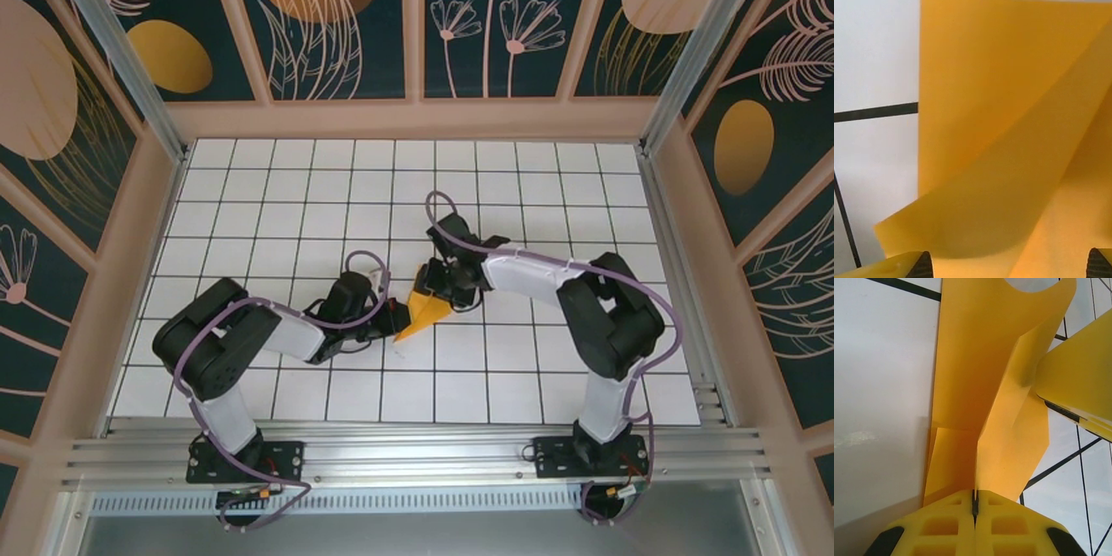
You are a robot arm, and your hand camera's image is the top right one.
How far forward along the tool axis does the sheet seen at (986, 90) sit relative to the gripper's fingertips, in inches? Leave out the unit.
1.4
